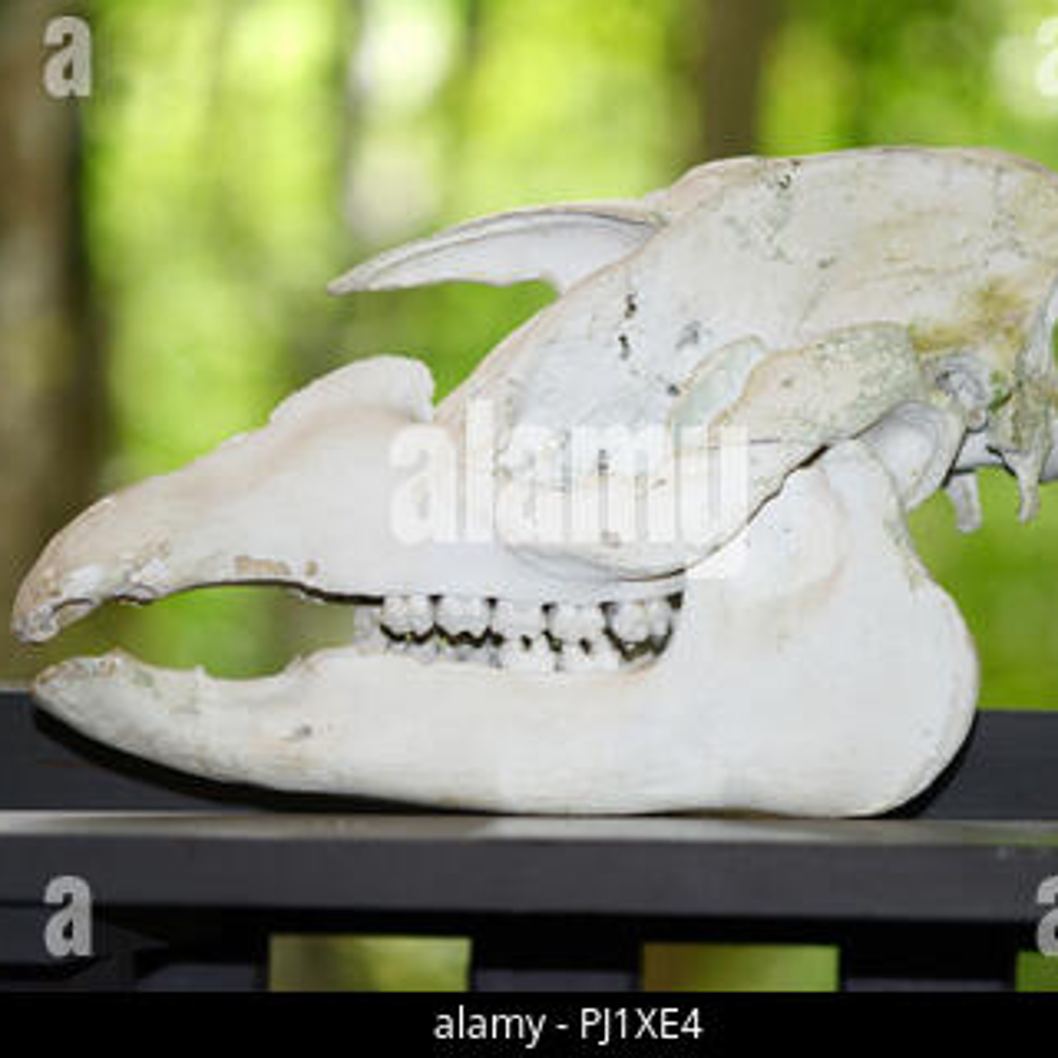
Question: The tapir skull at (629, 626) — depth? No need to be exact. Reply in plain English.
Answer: The distance between the lens and the tapir skull at (629, 626) is 109 cm.

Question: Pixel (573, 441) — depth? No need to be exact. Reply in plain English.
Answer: The distance between the lens and pixel (573, 441) is 112 cm.

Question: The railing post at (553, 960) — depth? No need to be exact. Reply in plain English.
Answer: The distance between the lens and the railing post at (553, 960) is 118 cm.

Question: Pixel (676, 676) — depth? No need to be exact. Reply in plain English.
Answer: The distance between the lens and pixel (676, 676) is 107 cm.

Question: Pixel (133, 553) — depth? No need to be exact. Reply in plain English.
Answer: The distance between the lens and pixel (133, 553) is 106 cm.

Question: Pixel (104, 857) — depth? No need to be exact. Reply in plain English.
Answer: The distance between the lens and pixel (104, 857) is 96 cm.

